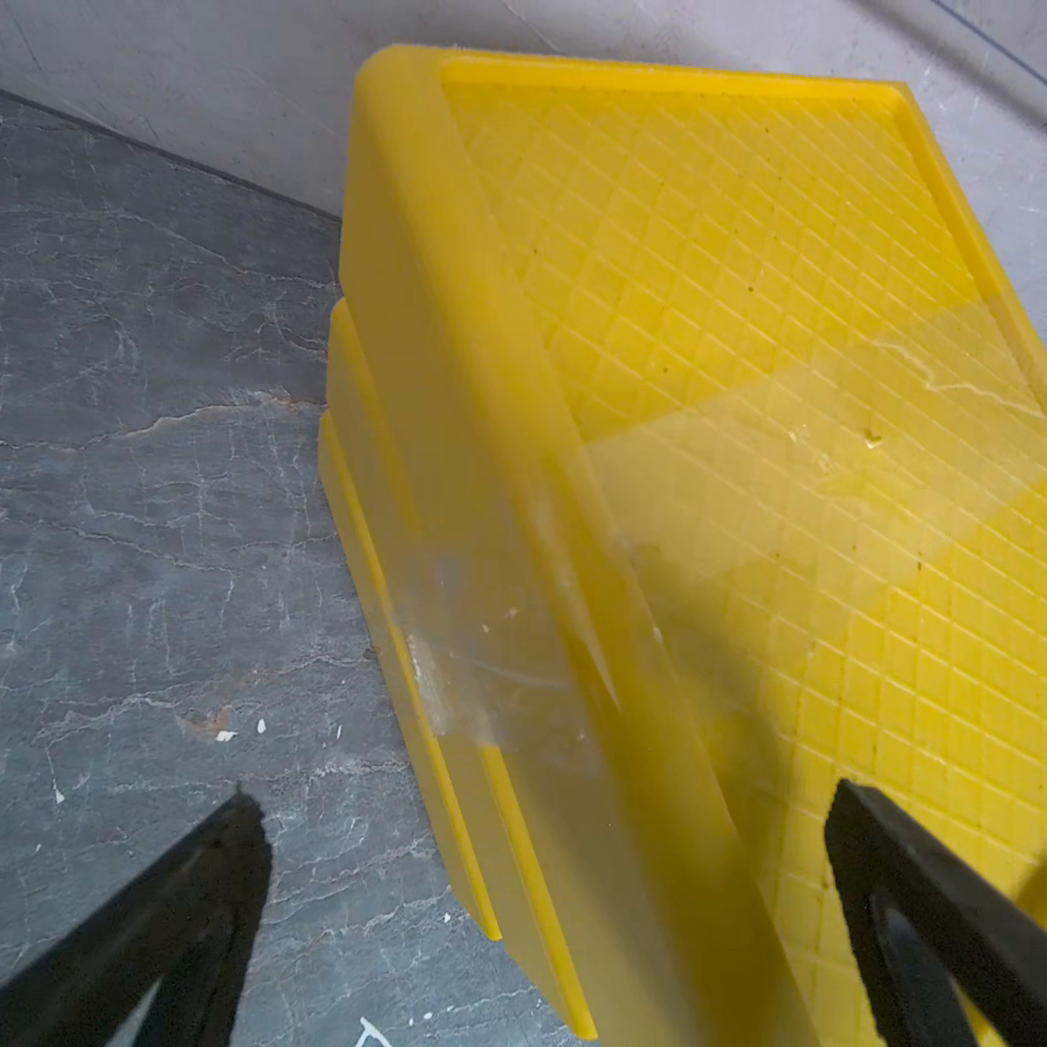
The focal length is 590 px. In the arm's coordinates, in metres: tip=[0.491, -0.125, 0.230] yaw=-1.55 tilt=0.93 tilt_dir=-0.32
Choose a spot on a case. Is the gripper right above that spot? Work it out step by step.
Case: at (759, 363)
Going straight down, the gripper lands at: (373, 785)
Offset right in the picture ≈ 0.044 m
Offset up in the picture ≈ 0.086 m
Picture right, in the arm's axes = (cos(yaw), sin(yaw)) = (cos(-1.55), sin(-1.55)) = (0.021, -1.000)
Picture up, in the arm's axes = (-sin(yaw), cos(yaw)) = (1.000, 0.021)
Move = offset right × picture right + offset up × picture up = 0.044 × (0.021, -1.000) + 0.086 × (1.000, 0.021) = (0.087, -0.042) m
Goal = tip + move = (0.491, -0.125) + (0.087, -0.042) = (0.578, -0.167) m
Length of the move = √(0.087² + (-0.042)²) = 0.097 m
Lined up (within 0.02 m)? 0.097 ≥ 0.02, so no
